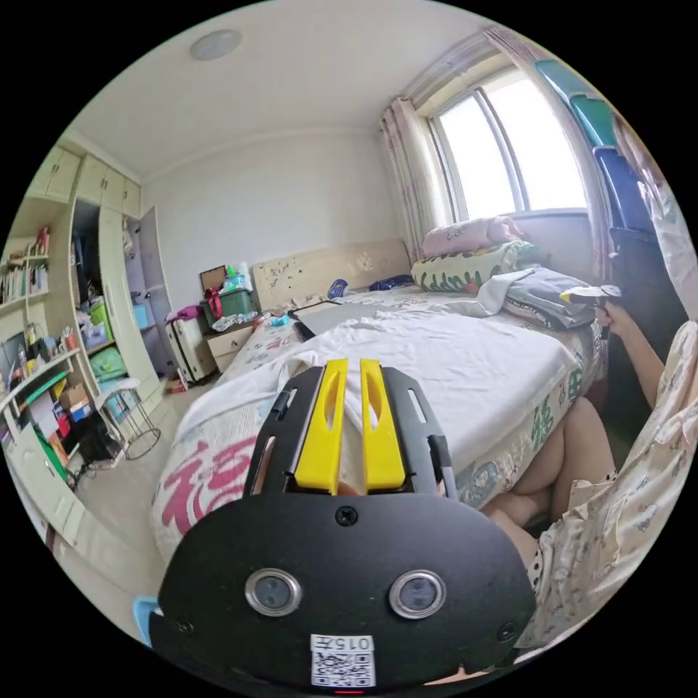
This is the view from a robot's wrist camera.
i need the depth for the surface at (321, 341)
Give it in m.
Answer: 1.13 meters
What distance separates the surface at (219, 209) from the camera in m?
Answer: 2.74 meters
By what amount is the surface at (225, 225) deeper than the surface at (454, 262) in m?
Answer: 0.97 meters
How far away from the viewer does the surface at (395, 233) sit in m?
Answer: 3.94 meters
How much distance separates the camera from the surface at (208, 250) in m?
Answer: 2.93 meters
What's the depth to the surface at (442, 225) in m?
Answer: 2.83 meters
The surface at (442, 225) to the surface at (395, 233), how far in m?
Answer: 1.33 meters
